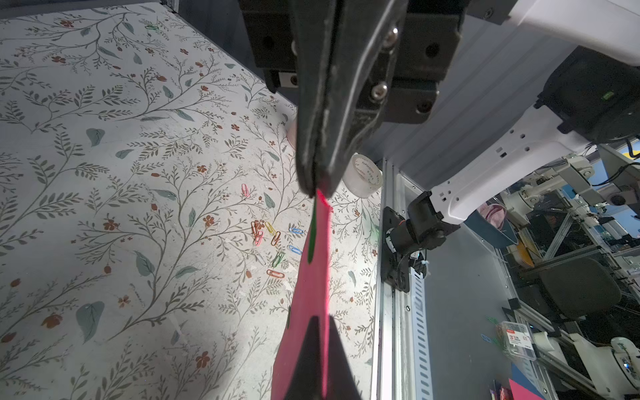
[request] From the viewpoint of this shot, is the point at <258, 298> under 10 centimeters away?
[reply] No
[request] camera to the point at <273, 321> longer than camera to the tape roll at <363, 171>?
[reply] No
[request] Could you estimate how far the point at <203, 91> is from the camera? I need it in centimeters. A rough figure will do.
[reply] 46 centimeters
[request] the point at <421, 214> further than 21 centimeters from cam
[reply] Yes
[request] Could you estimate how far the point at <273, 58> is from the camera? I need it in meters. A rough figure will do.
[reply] 0.12 meters
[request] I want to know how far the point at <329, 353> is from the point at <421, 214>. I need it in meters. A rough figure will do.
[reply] 0.42 meters
